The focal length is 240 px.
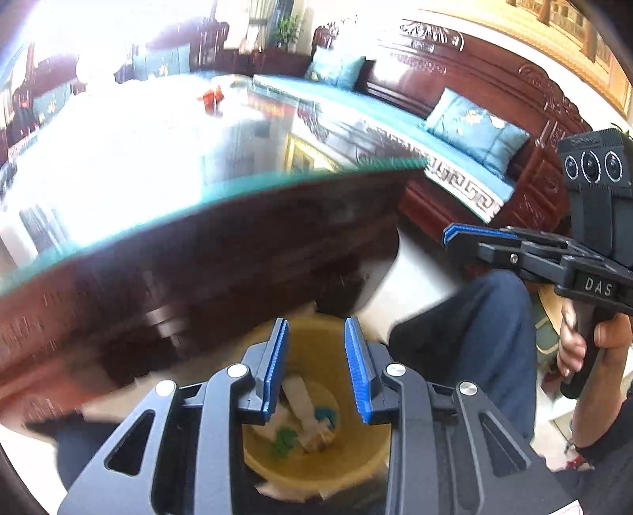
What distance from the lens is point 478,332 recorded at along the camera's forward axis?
289 mm

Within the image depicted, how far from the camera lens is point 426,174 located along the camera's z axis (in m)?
0.74

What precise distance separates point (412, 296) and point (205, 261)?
76.0 cm

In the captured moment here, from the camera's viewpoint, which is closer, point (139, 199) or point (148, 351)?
point (139, 199)

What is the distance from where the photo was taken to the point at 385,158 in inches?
12.01

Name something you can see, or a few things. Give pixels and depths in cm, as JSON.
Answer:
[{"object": "yellow bin", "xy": [316, 455], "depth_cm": 41.7}]

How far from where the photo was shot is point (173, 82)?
0.64m

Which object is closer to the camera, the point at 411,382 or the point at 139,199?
the point at 411,382

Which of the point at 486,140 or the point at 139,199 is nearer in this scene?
the point at 139,199

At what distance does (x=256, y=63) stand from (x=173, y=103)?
146.3 centimetres

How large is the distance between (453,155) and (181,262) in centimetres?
93.9

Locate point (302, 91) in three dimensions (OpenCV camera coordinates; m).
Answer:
(-0.079, -0.910, 1.047)

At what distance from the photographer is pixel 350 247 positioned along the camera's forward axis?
40.3 cm

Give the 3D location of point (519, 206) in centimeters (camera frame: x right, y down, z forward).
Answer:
(59.8, -17.4, 52.3)

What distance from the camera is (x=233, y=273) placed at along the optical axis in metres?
0.28

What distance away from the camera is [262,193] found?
0.21m

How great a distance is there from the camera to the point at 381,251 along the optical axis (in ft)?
1.58

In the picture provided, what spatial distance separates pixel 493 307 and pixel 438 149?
0.69 metres
